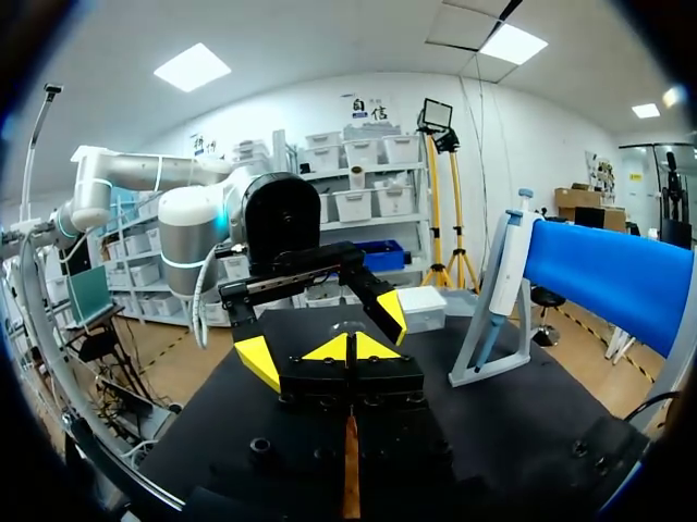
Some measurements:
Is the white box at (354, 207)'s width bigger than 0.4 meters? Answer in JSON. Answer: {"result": false}
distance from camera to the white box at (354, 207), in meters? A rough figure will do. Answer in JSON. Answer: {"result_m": 1.7}
